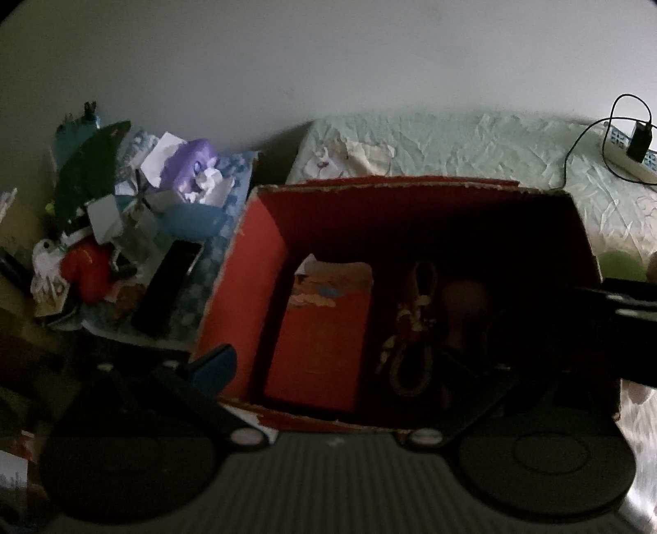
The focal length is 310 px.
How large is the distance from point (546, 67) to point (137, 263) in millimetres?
816

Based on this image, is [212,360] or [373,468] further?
[212,360]

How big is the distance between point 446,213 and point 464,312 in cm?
9.0

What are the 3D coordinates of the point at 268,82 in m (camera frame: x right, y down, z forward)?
(-0.132, -0.374, 0.509)

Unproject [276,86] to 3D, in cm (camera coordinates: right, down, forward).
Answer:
(-11.6, -36.6, 51.7)

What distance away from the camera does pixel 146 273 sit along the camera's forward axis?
437 mm

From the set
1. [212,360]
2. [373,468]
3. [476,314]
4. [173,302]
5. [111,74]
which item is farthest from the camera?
[111,74]

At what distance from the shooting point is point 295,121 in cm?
58.6

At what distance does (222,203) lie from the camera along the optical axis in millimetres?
488

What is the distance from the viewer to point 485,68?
1.349 feet

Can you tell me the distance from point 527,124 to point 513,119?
0.030m

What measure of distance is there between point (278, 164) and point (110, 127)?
16.37 inches

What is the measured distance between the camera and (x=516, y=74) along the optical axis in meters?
0.399

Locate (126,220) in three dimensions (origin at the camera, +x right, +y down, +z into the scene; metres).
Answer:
(-0.362, -0.086, 0.431)

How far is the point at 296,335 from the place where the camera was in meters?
0.275

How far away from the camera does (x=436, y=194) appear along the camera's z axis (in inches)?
9.39

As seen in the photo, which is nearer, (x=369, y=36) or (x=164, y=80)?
(x=369, y=36)

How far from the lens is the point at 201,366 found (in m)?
0.102

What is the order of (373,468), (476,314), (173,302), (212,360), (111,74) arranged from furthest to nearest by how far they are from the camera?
1. (111,74)
2. (173,302)
3. (476,314)
4. (212,360)
5. (373,468)

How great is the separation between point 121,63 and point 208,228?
503 millimetres

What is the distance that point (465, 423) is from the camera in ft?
0.203

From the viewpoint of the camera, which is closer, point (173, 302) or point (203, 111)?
point (173, 302)

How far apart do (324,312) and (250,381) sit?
3.80 inches
